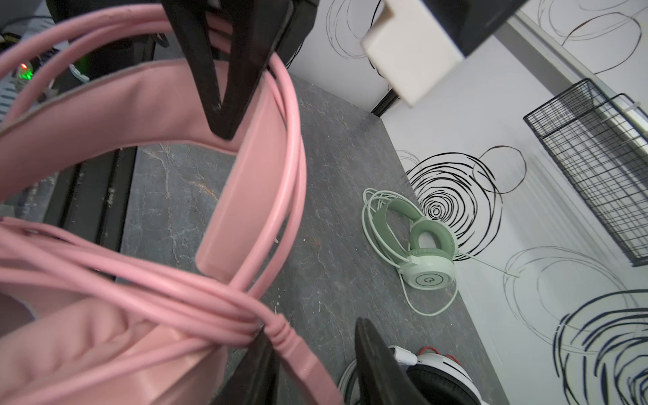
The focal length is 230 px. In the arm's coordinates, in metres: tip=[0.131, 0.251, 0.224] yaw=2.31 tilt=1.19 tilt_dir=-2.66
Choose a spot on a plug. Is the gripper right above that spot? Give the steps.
Plug: at (298, 353)
Spot straight below the gripper: (202, 363)
Error right in the image ≈ -0.013 m (measured parallel to the ground, though from here the point appears right of the landing spot)
Error up in the image ≈ -0.008 m (measured parallel to the ground, though from here the point appears above the landing spot)
Image right, in the arm's axes = (cos(yaw), sin(yaw)) = (cos(2.31), sin(2.31)) = (-0.674, 0.739)
Image up, in the arm's axes = (-sin(yaw), cos(yaw)) = (-0.739, -0.674)
Move = error right × image right + error up × image up = -0.013 × (-0.674, 0.739) + (-0.008) × (-0.739, -0.674) = (0.015, -0.004) m
Target = tip + move = (0.131, 0.251) + (0.015, -0.004) = (0.146, 0.247) m
Distance to move = √(0.015² + (-0.004)²) = 0.016 m
Lined up (within 0.02 m)? 0.016 < 0.02, so yes
